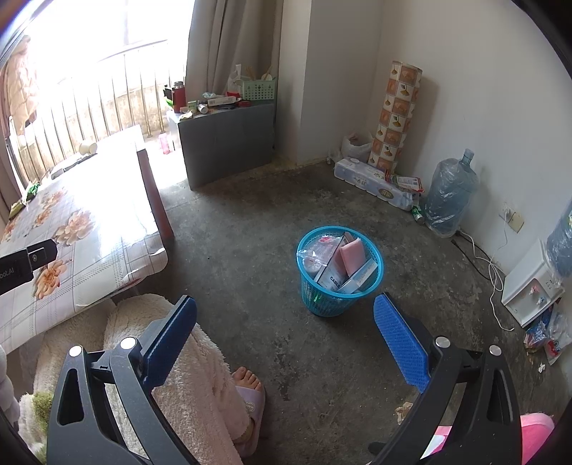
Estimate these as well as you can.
d(the surface at [291, 167], the surface at [371, 245]) (cm) ... 88.1
depth at the surface at [259, 333] (cm) ... 63.7
front-most of the surface at [426, 230], the surface at [228, 247] ... surface at [228, 247]
